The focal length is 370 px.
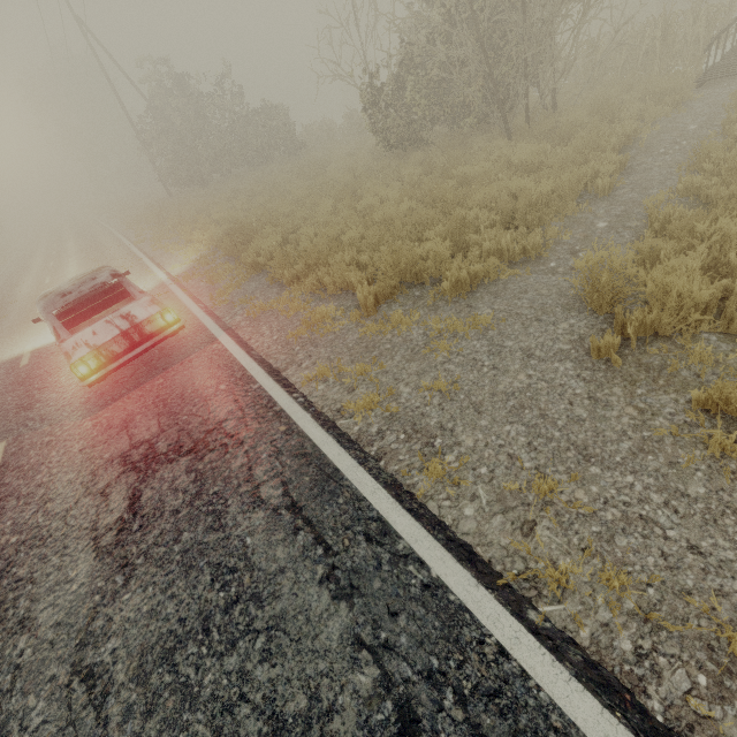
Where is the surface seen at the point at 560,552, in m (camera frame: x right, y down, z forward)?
(1.33, 1.28, 2.56)

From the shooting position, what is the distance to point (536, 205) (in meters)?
7.04

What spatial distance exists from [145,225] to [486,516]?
26.2m

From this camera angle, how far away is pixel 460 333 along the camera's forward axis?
484 cm

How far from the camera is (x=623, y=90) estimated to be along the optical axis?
11320 millimetres

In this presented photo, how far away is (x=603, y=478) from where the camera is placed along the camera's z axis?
2.88m

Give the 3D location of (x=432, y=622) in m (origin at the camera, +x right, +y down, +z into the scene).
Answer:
(0.41, 1.62, 2.35)

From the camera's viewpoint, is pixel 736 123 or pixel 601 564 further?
pixel 736 123

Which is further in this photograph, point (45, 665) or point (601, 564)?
point (45, 665)

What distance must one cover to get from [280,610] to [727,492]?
3246mm

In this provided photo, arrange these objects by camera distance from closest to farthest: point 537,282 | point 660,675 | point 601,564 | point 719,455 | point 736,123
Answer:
1. point 660,675
2. point 601,564
3. point 719,455
4. point 537,282
5. point 736,123

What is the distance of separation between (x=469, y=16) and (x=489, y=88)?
1.95 metres

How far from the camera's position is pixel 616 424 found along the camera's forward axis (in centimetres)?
320

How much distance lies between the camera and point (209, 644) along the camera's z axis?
2592 mm

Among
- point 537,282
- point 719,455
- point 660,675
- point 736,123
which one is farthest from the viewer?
point 736,123

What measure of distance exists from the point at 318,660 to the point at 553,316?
4.24 meters

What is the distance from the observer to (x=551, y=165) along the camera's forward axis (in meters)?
8.30

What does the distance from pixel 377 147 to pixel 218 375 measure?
13.4 m

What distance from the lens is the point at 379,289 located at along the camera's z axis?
589cm

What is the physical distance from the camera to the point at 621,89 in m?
11.3

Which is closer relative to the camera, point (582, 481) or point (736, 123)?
point (582, 481)

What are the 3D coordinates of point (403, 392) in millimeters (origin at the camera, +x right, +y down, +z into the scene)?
(411, 276, 4312)
